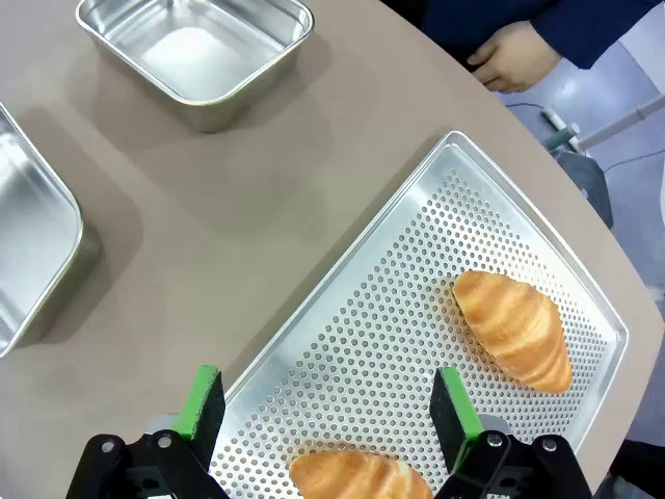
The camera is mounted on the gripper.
(1) is the spot at [633, 316] nearer to camera compared to the perforated metal tray seen at [416, 301]
Options: No | Yes
Solution: No
(2) What's the distance to the spot at [201, 41] from the camera position?
Options: 11 inches | 22 inches | 43 inches
Solution: 11 inches
(3) If you measured from the camera, would the spot at [638, 181] or the spot at [254, 268] be closer?
Options: the spot at [638, 181] | the spot at [254, 268]
Solution: the spot at [254, 268]
(4) Tell me how far into the scene the spot at [120, 62] sits, measured from the camera.
Options: 3 inches | 18 inches | 6 inches | 10 inches
Solution: 10 inches
(5) What's the depth to the spot at [207, 140]?
Options: 4 inches | 6 inches | 11 inches | 2 inches
Solution: 11 inches
(6) I'd like the distance from the camera to the spot at [147, 138].
Options: 19 inches | 34 inches | 10 inches
Solution: 10 inches
(7) For the log: distance between the spot at [254, 268] and the perforated metal tray seen at [416, 301]?
Solution: 5 inches
